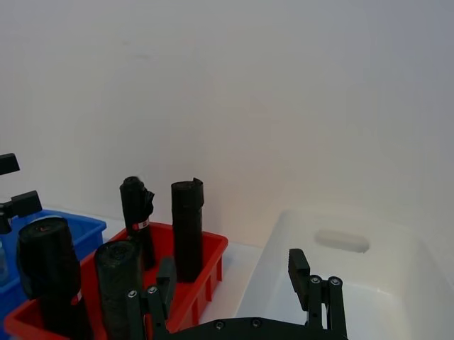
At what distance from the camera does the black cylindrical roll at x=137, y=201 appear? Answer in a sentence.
The scene depth at the black cylindrical roll at x=137, y=201 is 16.7 inches.
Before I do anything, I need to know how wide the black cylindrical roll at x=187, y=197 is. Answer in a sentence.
For the black cylindrical roll at x=187, y=197, the width is 1.7 inches.
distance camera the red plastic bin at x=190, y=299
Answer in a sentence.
From the look of it, the red plastic bin at x=190, y=299 is 12.7 inches from the camera.
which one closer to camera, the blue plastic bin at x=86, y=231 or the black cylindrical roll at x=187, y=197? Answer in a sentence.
Comparing the blue plastic bin at x=86, y=231 with the black cylindrical roll at x=187, y=197, the nearer to the camera is the black cylindrical roll.
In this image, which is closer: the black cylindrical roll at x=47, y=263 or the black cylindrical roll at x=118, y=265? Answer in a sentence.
Depth-wise, of the black cylindrical roll at x=47, y=263 and the black cylindrical roll at x=118, y=265, the nearer is the black cylindrical roll at x=118, y=265.
